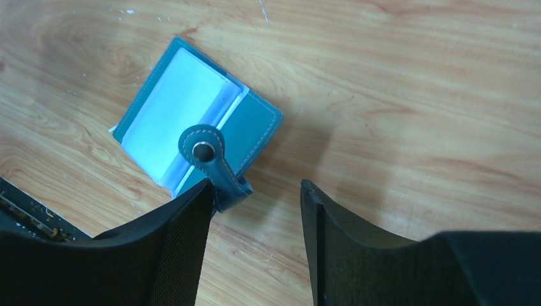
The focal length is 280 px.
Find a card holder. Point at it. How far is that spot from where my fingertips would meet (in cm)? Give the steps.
Where the fingertips would meet: at (256, 187), depth ≈ 14.9 cm
Card holder: at (196, 111), depth ≈ 20.0 cm
Forward = object depth − fingertip depth = 20.0 − 14.9 = 5.1 cm
Right of the fingertips ≈ -4.6 cm
Down from the fingertips ≈ -4.8 cm
Distance = √(forward² + right² + down²) = √(5.1² + (-4.6)² + (-4.8)²) = 8.4 cm
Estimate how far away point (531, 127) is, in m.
0.151
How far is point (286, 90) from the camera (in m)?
0.201
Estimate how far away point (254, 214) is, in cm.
20.0
